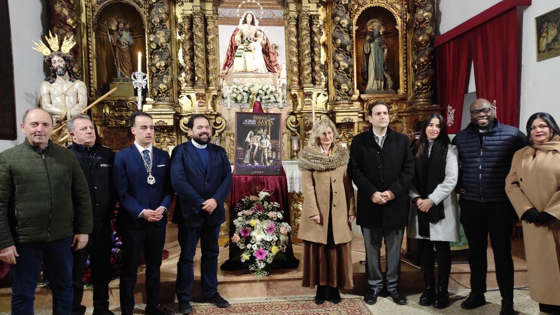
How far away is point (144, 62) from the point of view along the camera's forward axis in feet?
22.4

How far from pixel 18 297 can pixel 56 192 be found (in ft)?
2.50

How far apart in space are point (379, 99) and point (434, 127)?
3.44 meters

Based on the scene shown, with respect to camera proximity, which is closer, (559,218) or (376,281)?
(559,218)

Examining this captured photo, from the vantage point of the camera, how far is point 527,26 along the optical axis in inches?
191

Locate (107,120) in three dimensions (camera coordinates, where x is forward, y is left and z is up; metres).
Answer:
(6.45, 2.97, 0.65)

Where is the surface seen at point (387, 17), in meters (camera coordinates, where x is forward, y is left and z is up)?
(7.02, -2.03, 2.64)

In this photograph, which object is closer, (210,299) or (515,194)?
(515,194)

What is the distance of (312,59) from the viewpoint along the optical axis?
21.9ft

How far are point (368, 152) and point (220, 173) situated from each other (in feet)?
4.68

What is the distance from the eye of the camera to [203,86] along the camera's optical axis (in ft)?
21.2

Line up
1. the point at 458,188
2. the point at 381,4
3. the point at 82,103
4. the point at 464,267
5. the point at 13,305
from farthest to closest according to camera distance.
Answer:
1. the point at 381,4
2. the point at 82,103
3. the point at 464,267
4. the point at 458,188
5. the point at 13,305

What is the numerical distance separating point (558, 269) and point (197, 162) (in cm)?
307

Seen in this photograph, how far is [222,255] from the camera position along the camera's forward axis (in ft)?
15.7

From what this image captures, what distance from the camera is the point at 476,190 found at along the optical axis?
10.8 ft

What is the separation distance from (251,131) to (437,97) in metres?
4.01

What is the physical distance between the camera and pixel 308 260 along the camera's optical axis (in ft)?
11.7

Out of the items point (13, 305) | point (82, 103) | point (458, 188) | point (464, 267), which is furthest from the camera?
point (82, 103)

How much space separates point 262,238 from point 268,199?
1.70 ft

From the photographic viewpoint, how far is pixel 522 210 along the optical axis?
297 cm

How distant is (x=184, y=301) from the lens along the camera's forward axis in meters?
3.46

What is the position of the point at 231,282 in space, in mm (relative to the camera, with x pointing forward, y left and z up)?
(3903, 502, -1305)

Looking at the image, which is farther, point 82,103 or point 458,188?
point 82,103
